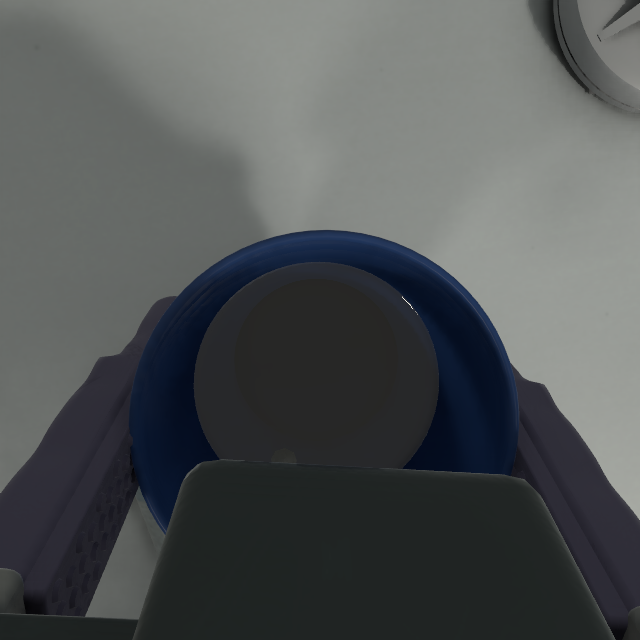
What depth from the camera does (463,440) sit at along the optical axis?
130 mm

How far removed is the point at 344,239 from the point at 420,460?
0.07m

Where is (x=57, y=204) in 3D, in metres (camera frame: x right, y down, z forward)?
(-0.119, -0.052, 0.259)

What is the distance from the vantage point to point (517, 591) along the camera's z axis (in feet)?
0.13

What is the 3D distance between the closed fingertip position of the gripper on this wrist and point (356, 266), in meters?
0.03

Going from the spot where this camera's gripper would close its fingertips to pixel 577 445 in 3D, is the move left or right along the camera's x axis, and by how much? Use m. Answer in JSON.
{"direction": "right", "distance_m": 0.049}

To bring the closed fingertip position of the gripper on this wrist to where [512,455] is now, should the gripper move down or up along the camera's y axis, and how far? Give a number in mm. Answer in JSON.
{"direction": "down", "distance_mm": 22}

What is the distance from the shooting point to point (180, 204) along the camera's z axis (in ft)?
0.86

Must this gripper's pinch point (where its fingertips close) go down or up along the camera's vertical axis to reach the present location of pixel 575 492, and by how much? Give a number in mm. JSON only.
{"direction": "down", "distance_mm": 26}

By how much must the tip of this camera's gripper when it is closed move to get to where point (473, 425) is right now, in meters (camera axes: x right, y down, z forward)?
(0.034, 0.020, -0.043)

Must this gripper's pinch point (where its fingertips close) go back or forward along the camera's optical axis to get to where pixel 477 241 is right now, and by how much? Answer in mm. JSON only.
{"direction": "forward", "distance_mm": 99}

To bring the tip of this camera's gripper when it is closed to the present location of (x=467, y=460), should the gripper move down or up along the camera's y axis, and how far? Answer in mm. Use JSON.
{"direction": "down", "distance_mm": 27}

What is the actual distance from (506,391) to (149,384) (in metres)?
0.07

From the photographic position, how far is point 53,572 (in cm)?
7.6

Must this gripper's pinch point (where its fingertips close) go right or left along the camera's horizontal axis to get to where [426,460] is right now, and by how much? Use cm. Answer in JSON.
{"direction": "right", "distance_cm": 2.6}

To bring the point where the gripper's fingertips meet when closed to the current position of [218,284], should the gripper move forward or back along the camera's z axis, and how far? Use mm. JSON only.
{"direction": "back", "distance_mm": 53}

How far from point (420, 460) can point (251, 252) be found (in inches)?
2.93

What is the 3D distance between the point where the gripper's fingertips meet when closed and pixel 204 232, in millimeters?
117

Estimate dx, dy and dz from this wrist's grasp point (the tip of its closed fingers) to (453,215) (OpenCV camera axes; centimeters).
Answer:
(6.2, -5.2, 9.8)

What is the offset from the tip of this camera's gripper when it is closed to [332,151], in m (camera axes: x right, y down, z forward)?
(0.005, -0.081, 0.093)
